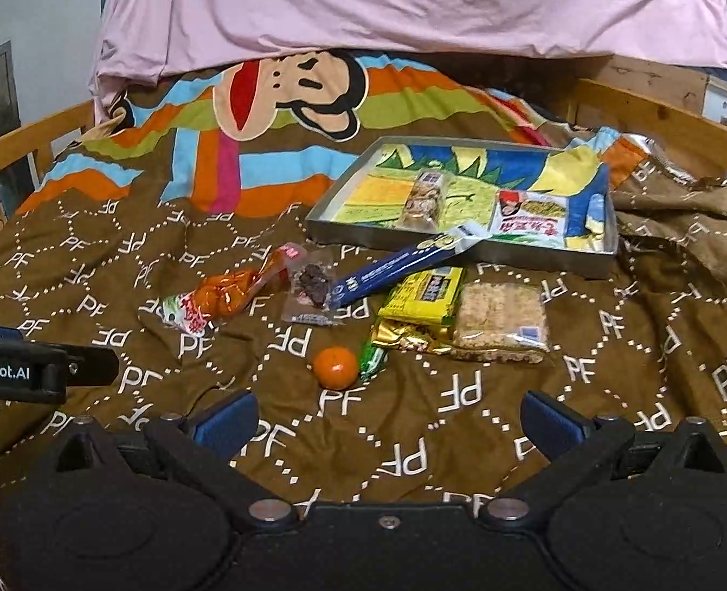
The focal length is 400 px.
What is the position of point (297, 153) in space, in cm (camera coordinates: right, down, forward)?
(-10.6, -22.2, 60.7)

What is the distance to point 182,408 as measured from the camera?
0.875 feet

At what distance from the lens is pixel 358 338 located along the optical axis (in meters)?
0.34

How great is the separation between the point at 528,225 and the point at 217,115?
54.2cm

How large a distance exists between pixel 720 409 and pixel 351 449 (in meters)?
0.27

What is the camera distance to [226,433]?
0.350 ft

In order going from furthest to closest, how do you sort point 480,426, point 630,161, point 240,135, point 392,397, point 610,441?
point 240,135 > point 630,161 > point 392,397 > point 480,426 > point 610,441

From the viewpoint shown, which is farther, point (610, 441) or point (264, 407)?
point (264, 407)

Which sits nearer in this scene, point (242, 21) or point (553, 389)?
point (553, 389)

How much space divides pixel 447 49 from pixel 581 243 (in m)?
0.52

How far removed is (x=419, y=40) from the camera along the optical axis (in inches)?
27.09

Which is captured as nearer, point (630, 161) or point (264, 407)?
point (264, 407)

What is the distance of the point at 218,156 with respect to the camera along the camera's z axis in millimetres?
602

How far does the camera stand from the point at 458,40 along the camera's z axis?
2.211 ft

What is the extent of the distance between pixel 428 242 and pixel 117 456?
1.152 feet

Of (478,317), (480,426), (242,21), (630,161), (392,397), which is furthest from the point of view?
(242,21)

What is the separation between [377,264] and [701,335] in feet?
1.00

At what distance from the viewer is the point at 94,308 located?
0.36 metres

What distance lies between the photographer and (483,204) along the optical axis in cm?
49.8

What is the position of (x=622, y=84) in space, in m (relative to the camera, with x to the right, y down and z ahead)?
(0.476, -0.398, 0.566)

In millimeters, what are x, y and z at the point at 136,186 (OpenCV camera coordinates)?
(-346, -163, 529)

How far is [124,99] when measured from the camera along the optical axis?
73.3 centimetres

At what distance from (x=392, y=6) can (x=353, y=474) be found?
82.7cm
